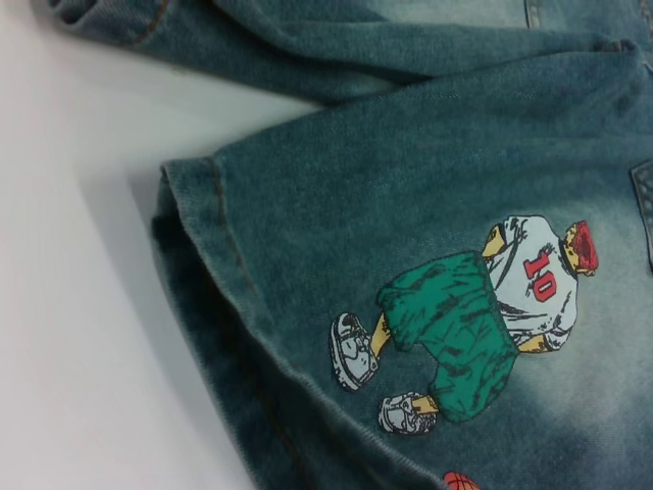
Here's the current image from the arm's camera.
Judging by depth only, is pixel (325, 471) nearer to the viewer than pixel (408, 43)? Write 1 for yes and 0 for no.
1

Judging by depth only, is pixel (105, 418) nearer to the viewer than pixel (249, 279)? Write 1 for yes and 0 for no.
1

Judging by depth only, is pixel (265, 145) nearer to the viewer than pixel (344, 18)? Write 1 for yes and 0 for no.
1

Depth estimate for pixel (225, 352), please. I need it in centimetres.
around 19.5 centimeters

